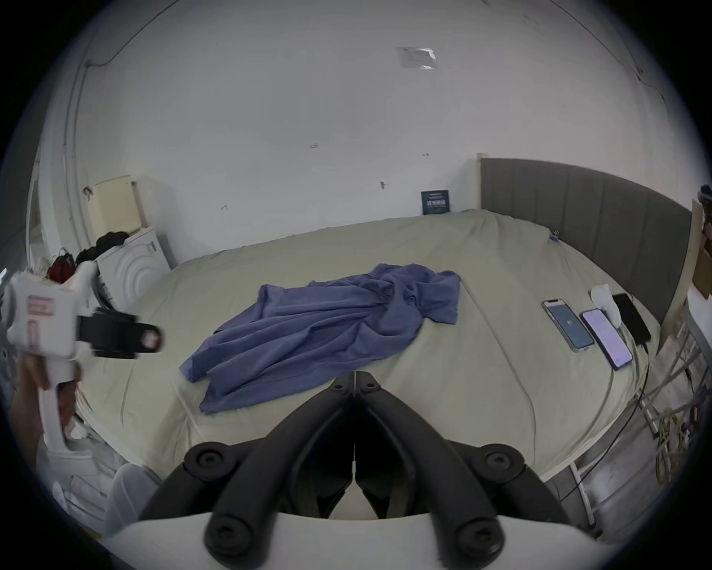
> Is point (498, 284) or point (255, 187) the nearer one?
point (498, 284)
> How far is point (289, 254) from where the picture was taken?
~83.1 centimetres
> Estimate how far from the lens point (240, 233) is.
~121.8 centimetres
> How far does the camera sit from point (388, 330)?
~36.0 centimetres
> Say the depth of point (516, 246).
~55.8 centimetres
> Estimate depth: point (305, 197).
~113.5 centimetres
